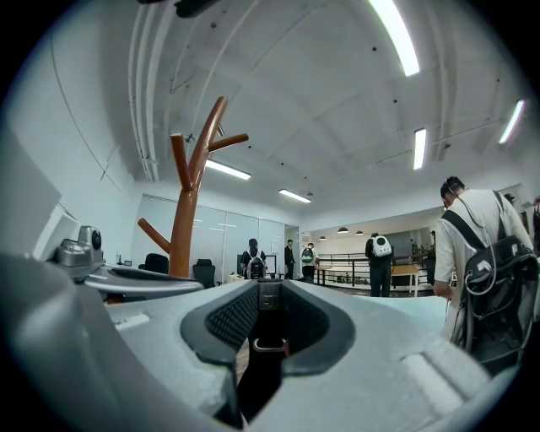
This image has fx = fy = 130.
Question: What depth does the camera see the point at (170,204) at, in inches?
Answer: 95.3

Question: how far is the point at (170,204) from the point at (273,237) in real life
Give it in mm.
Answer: 3086

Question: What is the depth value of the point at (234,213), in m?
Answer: 3.425

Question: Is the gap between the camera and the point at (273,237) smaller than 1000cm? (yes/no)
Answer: yes

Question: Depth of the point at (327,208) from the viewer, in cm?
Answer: 441.4

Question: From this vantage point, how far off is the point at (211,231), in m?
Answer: 2.937

